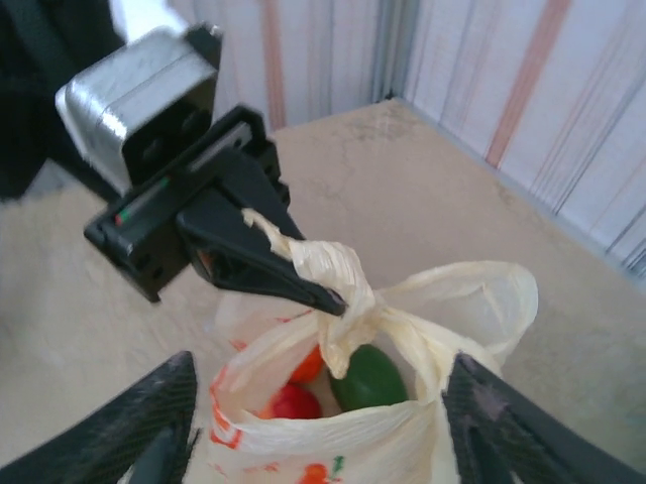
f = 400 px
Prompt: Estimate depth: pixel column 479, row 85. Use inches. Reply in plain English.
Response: Measured from the camera, pixel column 479, row 85 is 25.9 inches away.

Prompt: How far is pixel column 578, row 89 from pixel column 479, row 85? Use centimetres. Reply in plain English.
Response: In the real scene, pixel column 578, row 89 and pixel column 479, row 85 are separated by 16.9 centimetres, point to point.

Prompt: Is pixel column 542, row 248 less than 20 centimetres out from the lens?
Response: Nope.

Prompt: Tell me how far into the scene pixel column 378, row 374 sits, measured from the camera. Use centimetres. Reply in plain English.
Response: Pixel column 378, row 374 has a depth from the camera of 35.6 centimetres.

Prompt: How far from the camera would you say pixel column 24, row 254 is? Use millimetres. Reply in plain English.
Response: The estimated depth of pixel column 24, row 254 from the camera is 518 millimetres.

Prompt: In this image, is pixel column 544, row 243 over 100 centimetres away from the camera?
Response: Nope.

